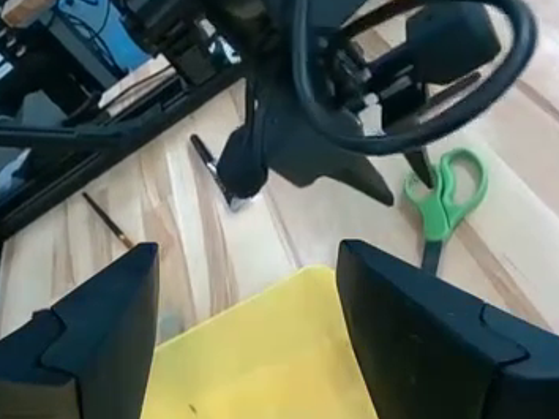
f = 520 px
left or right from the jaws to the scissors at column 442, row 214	Right.
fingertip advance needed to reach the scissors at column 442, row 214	23 cm.
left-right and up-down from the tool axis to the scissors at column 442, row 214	Right 15 cm; down 9 cm.
